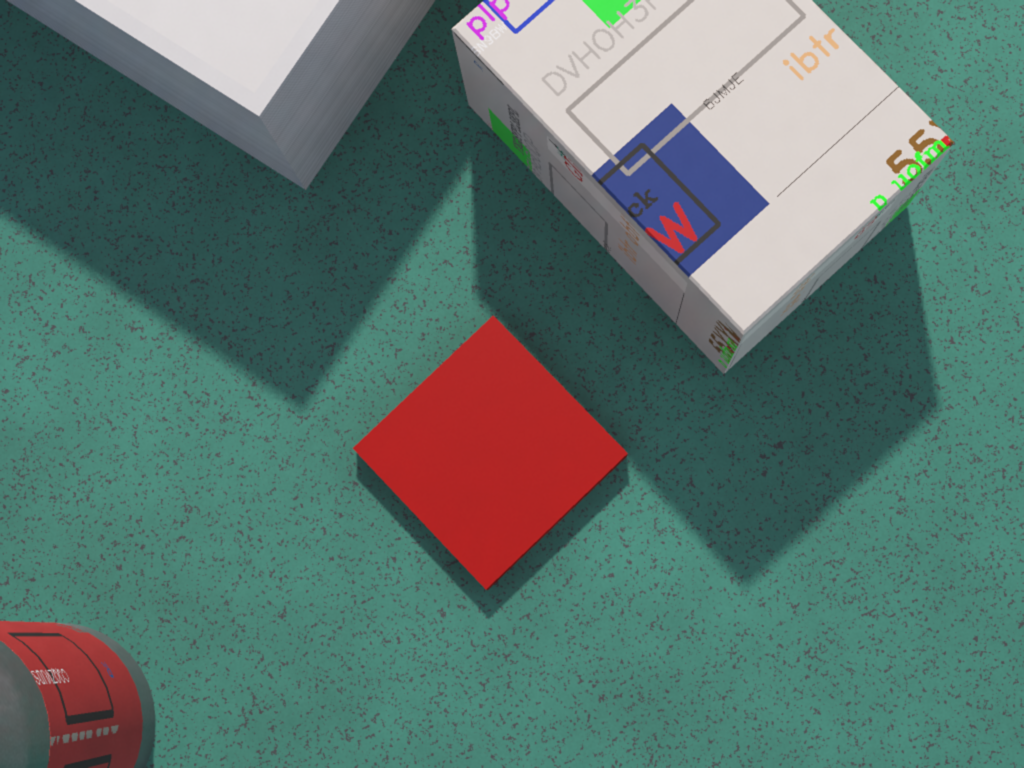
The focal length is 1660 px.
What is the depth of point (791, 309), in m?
0.501
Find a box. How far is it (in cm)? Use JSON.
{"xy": [703, 144], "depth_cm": 45.1}
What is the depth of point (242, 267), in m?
0.522
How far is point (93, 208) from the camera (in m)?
0.527
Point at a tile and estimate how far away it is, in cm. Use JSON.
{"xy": [490, 452], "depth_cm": 50.0}
